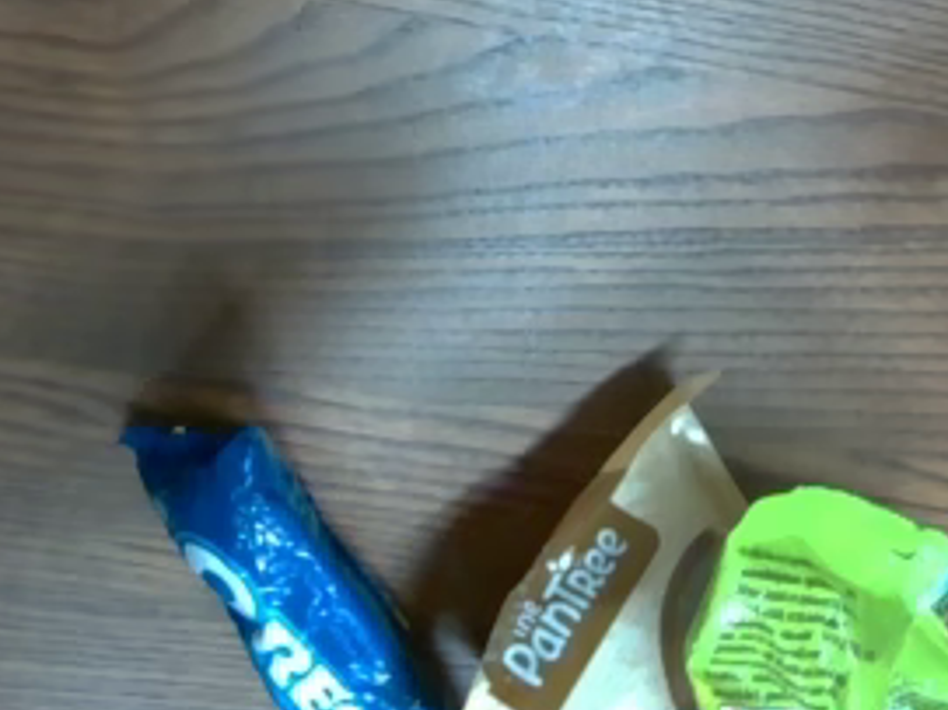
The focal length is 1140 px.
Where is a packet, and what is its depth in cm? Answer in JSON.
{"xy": [309, 613], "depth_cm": 32.7}
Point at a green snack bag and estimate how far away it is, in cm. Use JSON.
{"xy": [862, 641], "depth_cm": 31.0}
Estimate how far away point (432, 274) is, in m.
0.365
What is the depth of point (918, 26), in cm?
38.2
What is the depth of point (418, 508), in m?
0.373
